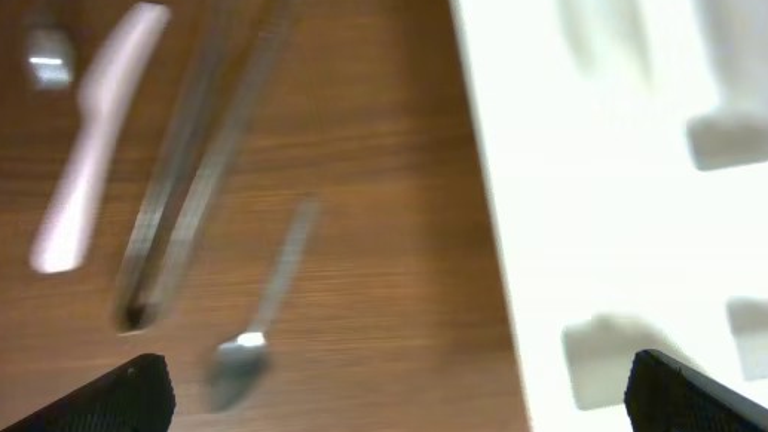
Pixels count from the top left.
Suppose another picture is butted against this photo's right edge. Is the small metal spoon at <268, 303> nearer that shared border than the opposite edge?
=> no
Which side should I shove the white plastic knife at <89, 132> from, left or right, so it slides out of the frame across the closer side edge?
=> right
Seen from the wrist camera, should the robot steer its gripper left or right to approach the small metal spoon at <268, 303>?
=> left
